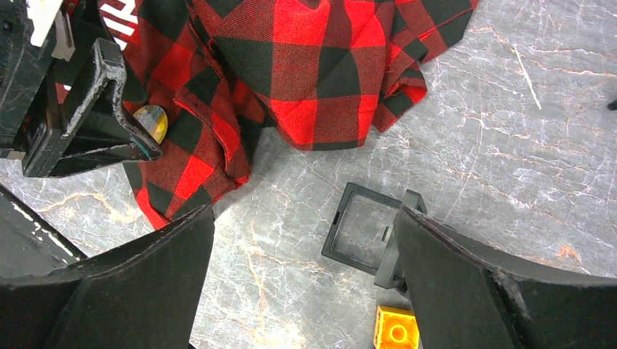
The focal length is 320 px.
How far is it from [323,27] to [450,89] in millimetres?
161

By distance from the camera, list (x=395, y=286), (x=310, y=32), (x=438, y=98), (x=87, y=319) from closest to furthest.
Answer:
(x=87, y=319) → (x=310, y=32) → (x=395, y=286) → (x=438, y=98)

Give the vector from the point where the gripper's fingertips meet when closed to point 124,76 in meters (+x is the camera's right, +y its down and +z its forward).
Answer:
(-0.086, -0.064, 0.000)

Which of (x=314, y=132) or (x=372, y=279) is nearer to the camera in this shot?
(x=314, y=132)

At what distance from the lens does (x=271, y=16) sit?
19.8cm

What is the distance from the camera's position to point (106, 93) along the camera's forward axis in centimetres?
16.3

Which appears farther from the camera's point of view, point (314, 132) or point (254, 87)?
point (314, 132)

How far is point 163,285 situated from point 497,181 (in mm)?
294

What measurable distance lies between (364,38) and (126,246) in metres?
0.23

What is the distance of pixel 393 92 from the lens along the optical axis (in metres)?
0.29

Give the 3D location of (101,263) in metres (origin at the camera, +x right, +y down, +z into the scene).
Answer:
(-0.053, 0.023, 0.081)

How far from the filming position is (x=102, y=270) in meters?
0.07

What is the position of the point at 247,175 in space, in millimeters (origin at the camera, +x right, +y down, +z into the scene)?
(-54, 0, 282)

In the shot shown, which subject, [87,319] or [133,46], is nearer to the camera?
[87,319]

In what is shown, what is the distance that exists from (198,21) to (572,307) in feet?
0.78

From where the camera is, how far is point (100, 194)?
0.30 meters

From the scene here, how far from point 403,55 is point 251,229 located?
0.21 metres

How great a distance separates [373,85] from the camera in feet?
0.84

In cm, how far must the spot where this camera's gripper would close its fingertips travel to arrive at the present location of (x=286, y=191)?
14.7

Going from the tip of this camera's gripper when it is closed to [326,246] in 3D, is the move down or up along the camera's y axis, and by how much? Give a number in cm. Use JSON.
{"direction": "down", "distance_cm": 4.6}

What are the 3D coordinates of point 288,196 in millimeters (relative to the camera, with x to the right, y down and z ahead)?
(-17, 20, 295)

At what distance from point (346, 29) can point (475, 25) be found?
16.5 cm

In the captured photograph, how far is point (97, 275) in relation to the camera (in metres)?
0.07

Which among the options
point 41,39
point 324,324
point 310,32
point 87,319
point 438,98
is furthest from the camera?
point 438,98

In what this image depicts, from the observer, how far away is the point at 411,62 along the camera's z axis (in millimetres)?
272

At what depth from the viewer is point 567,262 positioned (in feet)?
0.91

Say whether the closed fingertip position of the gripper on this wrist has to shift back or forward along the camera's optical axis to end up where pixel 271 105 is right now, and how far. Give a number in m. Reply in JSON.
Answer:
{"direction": "forward", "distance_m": 0.077}
